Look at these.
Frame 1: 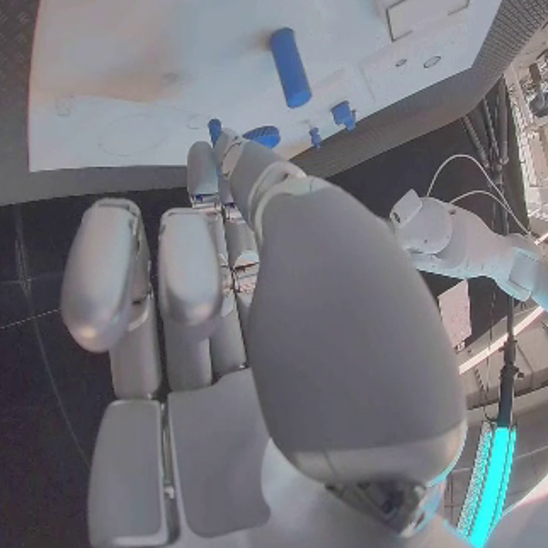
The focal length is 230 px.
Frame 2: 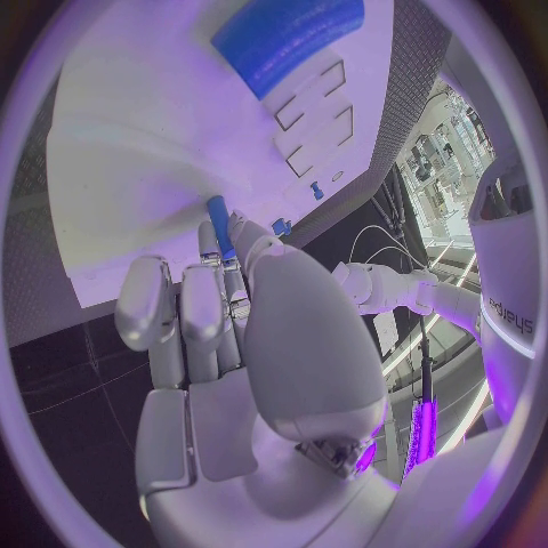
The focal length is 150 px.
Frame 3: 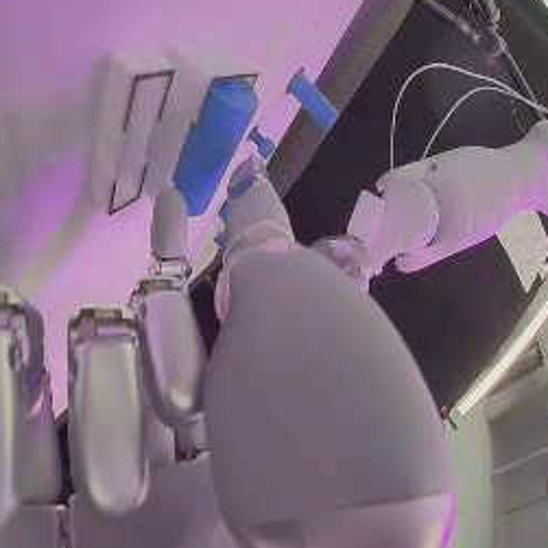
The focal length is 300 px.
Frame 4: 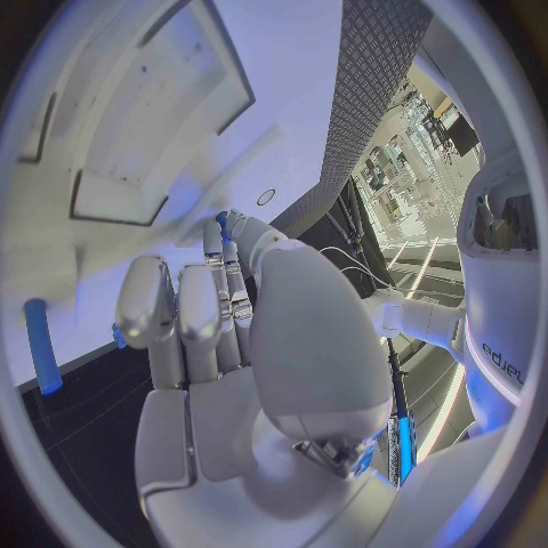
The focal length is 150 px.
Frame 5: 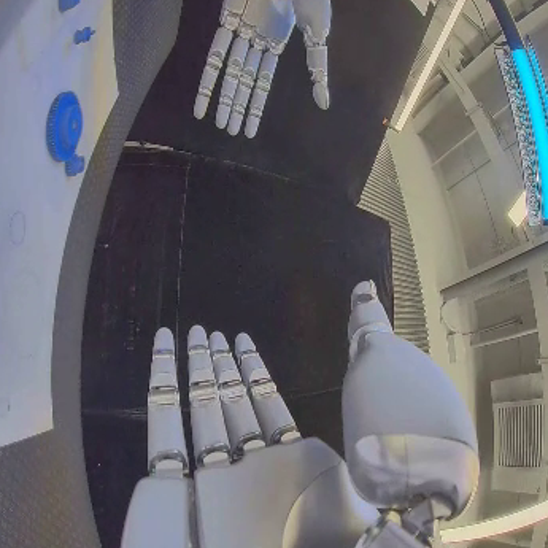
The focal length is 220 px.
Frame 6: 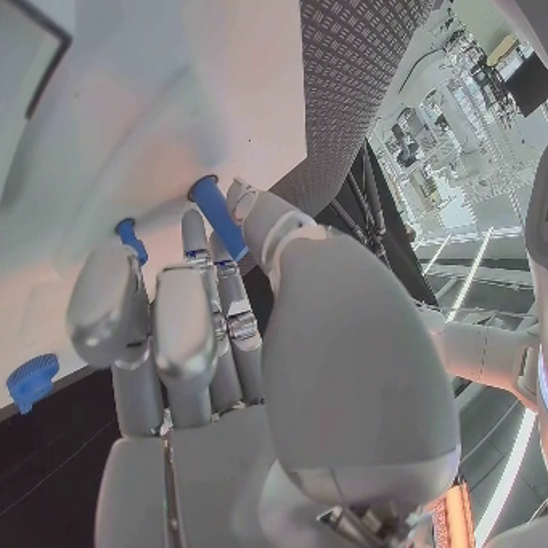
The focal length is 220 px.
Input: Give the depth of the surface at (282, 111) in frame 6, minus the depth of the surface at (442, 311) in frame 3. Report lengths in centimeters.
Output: -93.8 centimeters
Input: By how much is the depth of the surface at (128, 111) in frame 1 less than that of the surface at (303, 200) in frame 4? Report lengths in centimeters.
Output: 12.7 centimeters
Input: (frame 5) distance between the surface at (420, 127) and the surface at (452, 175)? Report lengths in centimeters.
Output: roughly 70.9 centimeters
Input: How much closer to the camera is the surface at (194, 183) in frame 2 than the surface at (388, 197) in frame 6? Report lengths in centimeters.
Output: 117.8 centimeters
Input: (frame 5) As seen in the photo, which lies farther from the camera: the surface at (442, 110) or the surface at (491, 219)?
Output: the surface at (442, 110)
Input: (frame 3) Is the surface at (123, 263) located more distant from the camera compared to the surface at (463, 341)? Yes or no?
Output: no
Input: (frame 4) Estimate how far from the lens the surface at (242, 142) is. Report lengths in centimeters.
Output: roughly 7.9 centimeters
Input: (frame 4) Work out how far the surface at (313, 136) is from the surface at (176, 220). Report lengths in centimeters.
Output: roughly 13.0 centimeters
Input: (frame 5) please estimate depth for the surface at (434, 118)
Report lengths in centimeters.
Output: roughly 208.0 centimeters
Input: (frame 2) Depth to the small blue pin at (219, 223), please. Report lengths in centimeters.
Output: roughly 12.3 centimeters
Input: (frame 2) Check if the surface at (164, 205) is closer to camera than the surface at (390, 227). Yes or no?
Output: yes
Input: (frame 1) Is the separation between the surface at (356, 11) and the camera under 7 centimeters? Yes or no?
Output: no
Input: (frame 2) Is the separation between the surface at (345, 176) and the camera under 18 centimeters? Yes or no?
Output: no
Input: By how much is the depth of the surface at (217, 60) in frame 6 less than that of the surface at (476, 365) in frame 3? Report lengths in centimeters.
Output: 100.8 centimeters
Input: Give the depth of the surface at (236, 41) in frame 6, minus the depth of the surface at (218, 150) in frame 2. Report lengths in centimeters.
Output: -2.7 centimeters
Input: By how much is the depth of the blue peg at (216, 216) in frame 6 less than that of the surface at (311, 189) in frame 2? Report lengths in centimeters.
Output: 10.2 centimeters
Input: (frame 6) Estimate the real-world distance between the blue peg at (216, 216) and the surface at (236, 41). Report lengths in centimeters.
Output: roughly 7.5 centimeters
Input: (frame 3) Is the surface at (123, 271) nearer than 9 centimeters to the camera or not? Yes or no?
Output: no
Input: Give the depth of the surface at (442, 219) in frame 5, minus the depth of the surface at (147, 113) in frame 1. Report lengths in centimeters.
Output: 167.4 centimeters
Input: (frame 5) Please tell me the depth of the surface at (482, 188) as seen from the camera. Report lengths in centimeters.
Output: roughly 156.0 centimeters
